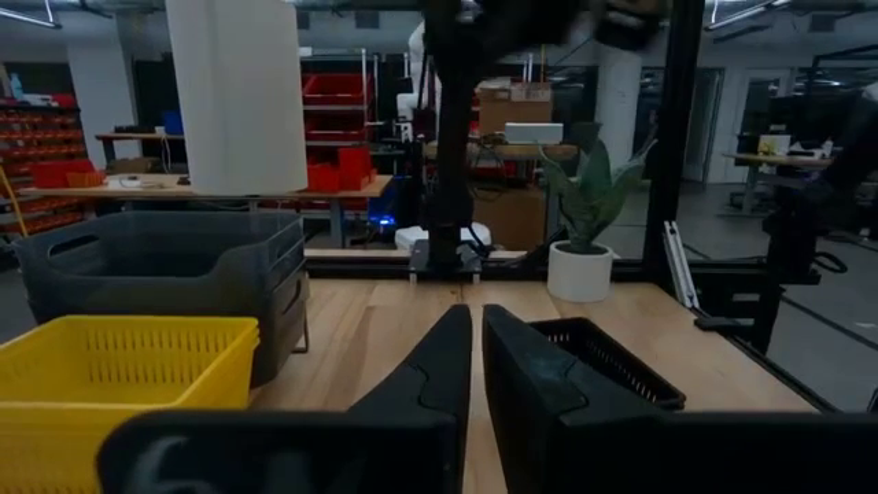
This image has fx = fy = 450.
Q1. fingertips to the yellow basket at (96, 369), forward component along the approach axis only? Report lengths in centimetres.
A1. It's 19.6 centimetres.

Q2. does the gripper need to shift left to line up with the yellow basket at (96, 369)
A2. yep

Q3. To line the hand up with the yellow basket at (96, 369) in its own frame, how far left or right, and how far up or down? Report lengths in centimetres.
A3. Go 28.3 centimetres to the left and 15.1 centimetres down.

